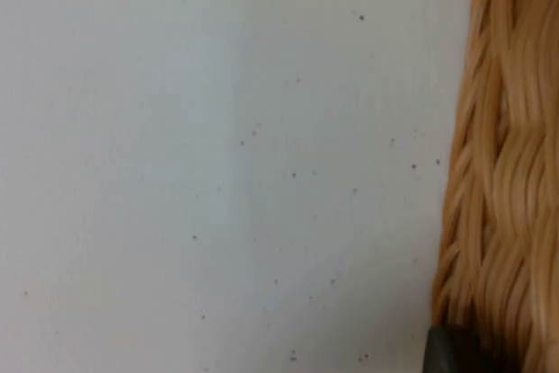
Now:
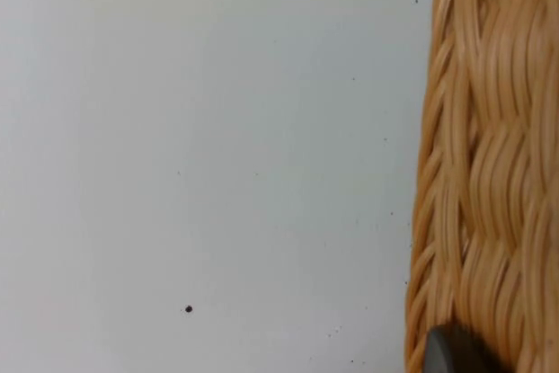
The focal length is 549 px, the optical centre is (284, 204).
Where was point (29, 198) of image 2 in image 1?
out of view
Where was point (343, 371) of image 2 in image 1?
[303, 191]
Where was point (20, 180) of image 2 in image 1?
out of view
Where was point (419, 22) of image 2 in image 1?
out of view
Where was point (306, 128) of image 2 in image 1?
out of view
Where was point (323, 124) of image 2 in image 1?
out of view
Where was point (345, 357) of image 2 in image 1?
[301, 167]
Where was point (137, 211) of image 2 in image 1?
out of view
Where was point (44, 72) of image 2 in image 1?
out of view
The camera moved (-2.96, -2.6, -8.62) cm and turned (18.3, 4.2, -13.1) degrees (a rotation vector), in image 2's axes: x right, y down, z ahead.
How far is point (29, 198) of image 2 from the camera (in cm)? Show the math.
In image 1: out of view, so can't triangulate
Depth ~ 16.1 cm
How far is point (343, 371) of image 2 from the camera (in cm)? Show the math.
In image 1: (303, 191)
Lens distortion: small
Corrected for the turn = (303, 191) rotated by (-18.3, -4.2, 13.1) degrees = (244, 370)
Parallax in x = 244 - 343 = -99 px
Pixels from centre = 244 - 284 = -40 px
Depth = (focal length * move right - pixels from centre * move ahead) / parallax = (549 * (-2.96) - (-40) * (-8.62)) / (-99) = (-1625.04 - 344.8) / (-99) = -1969.84 / (-99) = 19.9 cm
